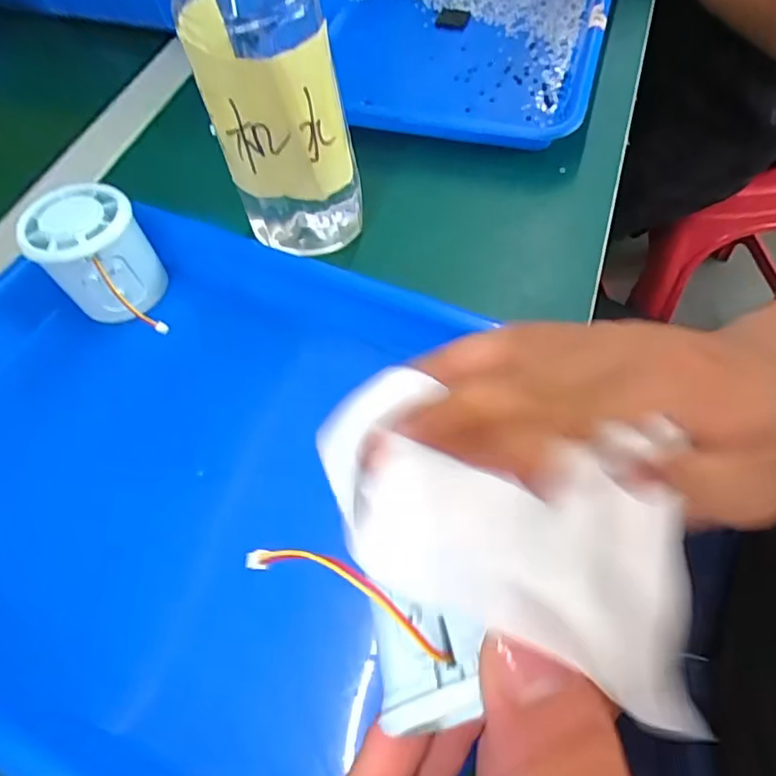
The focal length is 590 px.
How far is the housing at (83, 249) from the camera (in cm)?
32.3
